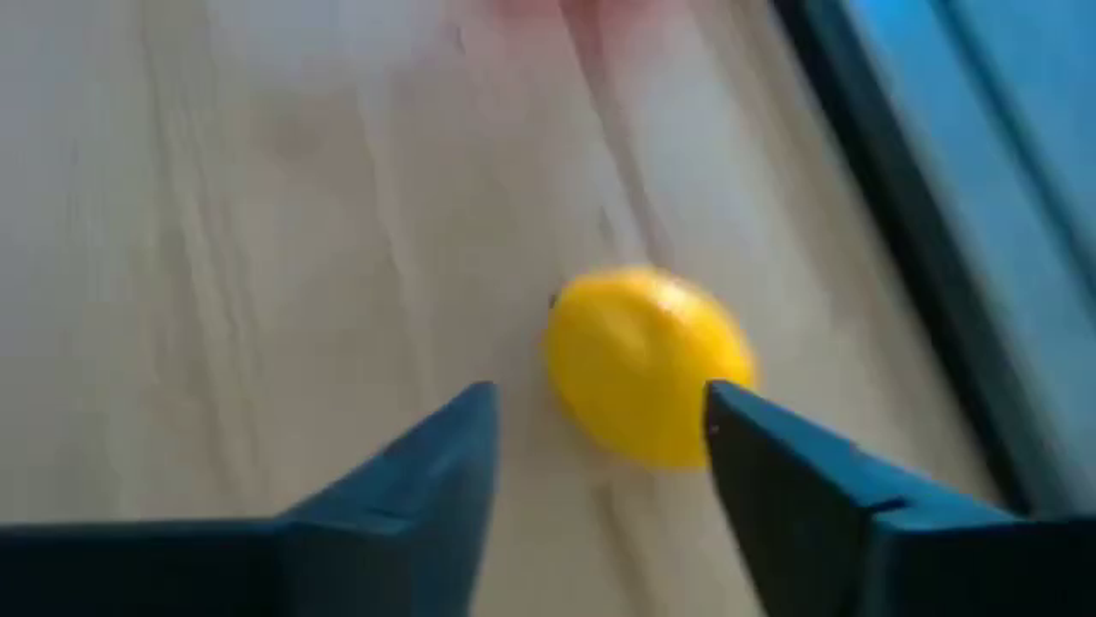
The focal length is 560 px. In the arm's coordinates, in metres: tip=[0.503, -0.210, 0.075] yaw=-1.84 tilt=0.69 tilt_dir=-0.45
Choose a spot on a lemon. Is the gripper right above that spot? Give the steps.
Lemon: pixel (649, 364)
Spot straight below the gripper: (557, 439)
Offset right in the image ≈ 0.020 m
Offset up in the image ≈ 0.017 m
Image right, in the arm's axes = (cos(yaw), sin(yaw)) = (cos(-1.84), sin(-1.84)) = (-0.266, -0.964)
Image up, in the arm's axes = (-sin(yaw), cos(yaw)) = (0.964, -0.266)
Move = offset right * image right + offset up * image up = 0.020 * (-0.266, -0.964) + 0.017 * (0.964, -0.266) = (0.011, -0.024) m
New position = tip + move = (0.503, -0.210) + (0.011, -0.024) = (0.514, -0.234) m
Length of the move = sqrt(0.011^2 + (-0.024)^2) = 0.026 m
Lined up (within 0.02 m)? 0.026 >= 0.02, so no
